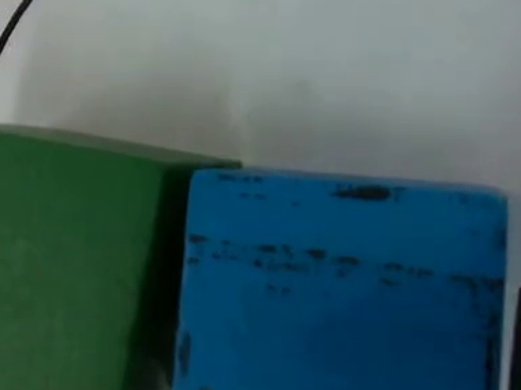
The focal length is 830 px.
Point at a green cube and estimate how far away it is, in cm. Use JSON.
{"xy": [27, 285], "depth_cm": 14.3}
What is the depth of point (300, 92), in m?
0.19
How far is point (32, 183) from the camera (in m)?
0.14
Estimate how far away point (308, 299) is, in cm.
12.9
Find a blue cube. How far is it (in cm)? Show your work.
Pixel: (343, 296)
Edges: (181, 291), (502, 311)
Span in the image = sqrt((502 - 181)^2 + (311 - 291)^2) = 322 px
Physical span ≈ 5.0 cm
Depth = focal length * physical span / span in the image = 830 * 5.0 / 322 = 12.9 cm
